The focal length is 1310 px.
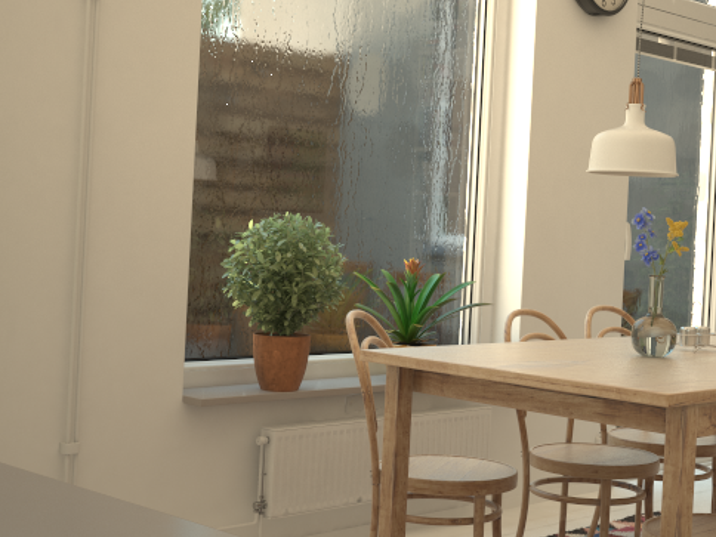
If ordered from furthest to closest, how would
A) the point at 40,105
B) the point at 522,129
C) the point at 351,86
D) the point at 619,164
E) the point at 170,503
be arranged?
the point at 522,129 > the point at 351,86 > the point at 170,503 > the point at 40,105 > the point at 619,164

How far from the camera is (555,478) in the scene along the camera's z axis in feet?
13.1

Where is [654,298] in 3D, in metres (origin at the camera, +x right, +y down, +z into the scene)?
(0.77, 0.08, 3.35)

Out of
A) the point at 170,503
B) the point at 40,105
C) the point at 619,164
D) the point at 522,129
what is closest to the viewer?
the point at 619,164

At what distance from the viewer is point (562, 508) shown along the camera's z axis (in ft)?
13.2

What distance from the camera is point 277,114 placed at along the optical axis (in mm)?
4361

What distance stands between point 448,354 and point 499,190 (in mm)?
1992

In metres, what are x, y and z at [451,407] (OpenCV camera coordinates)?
(0.34, 0.50, 4.72)

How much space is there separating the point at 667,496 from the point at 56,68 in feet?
6.54

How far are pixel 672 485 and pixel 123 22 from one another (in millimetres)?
2031

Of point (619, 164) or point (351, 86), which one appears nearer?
point (619, 164)

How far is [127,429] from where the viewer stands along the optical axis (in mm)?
3832

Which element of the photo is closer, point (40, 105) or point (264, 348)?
point (40, 105)

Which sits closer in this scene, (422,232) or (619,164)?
(619,164)

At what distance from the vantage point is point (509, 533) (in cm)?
462

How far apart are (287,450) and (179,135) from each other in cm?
103

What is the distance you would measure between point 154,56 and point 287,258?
0.71m

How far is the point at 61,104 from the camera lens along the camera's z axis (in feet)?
11.9

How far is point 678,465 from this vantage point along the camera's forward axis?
266 cm

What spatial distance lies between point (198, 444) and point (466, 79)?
182 cm

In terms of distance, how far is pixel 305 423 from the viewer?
422 centimetres

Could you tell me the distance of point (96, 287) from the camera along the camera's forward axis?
3.73 metres

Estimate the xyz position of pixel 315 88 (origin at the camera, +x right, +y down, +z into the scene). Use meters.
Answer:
(-0.14, -0.61, 4.47)
